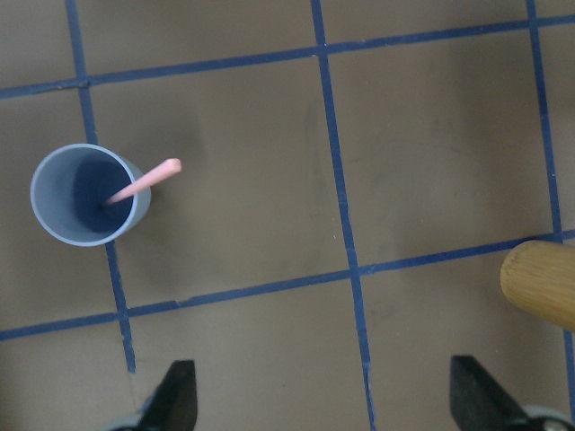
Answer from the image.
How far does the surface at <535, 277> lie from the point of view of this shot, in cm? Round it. 40
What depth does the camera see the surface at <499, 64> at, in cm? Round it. 45
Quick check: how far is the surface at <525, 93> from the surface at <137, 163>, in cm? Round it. 42
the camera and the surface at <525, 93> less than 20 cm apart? no
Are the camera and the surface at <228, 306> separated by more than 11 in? yes
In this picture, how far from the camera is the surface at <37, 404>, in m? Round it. 0.42
